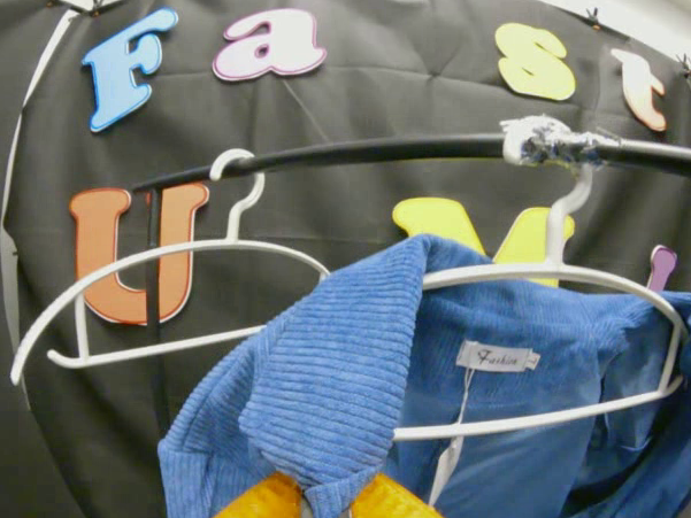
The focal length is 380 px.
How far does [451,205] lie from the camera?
578mm

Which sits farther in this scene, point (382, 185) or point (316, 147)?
point (382, 185)

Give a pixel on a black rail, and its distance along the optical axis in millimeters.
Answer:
[401,151], 203 millimeters

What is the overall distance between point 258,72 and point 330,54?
133 millimetres

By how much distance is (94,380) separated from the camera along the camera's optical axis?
562 mm

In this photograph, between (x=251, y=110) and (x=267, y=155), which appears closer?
(x=267, y=155)

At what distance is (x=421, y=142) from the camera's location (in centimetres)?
19.5

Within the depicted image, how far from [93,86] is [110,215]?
1.129 ft

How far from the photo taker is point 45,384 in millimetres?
556

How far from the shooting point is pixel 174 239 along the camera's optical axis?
57.6cm

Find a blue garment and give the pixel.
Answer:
(342, 384)

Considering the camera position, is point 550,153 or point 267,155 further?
point 267,155

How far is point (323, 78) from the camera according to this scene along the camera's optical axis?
1.880ft

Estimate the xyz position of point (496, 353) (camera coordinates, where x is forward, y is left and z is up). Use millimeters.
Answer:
(170, -78, -53)

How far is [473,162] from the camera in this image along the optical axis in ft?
1.910

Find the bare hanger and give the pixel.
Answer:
[136,275]

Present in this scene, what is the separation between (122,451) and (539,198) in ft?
3.351

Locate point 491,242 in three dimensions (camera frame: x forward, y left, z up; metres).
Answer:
(0.588, -0.246, 0.036)

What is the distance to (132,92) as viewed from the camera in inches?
21.98

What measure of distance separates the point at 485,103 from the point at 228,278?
56.9 cm
